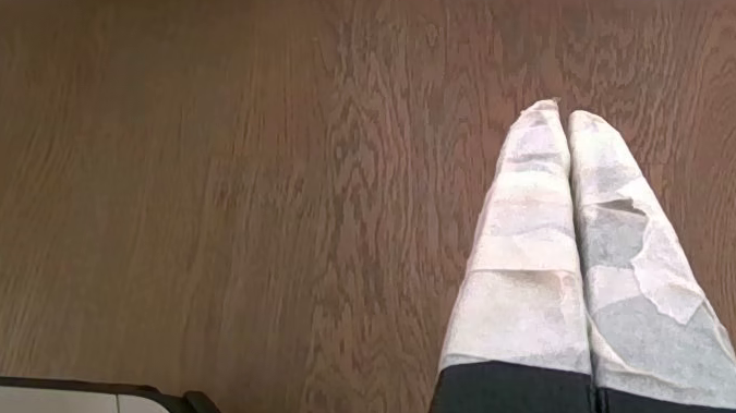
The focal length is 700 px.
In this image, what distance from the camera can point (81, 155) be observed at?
2.736ft

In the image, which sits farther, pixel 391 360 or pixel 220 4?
pixel 220 4

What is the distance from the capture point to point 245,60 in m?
0.839

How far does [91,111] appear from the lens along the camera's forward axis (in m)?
0.848

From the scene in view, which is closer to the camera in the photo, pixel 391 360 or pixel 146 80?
pixel 391 360

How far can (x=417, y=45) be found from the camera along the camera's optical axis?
2.665 ft

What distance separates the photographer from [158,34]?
866mm

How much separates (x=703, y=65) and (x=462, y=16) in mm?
287

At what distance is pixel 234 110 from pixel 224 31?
0.105m

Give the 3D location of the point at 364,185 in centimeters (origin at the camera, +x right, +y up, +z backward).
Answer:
(0.0, 2.3, -77.4)

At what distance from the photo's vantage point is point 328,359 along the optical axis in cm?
72.7

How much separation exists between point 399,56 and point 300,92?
12.0 cm

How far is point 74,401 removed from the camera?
48.9 cm

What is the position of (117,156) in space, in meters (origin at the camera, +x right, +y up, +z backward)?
(-0.267, 0.057, -0.827)

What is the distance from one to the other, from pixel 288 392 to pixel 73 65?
45.3cm

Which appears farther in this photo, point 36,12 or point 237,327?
point 36,12

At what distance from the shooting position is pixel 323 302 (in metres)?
0.744

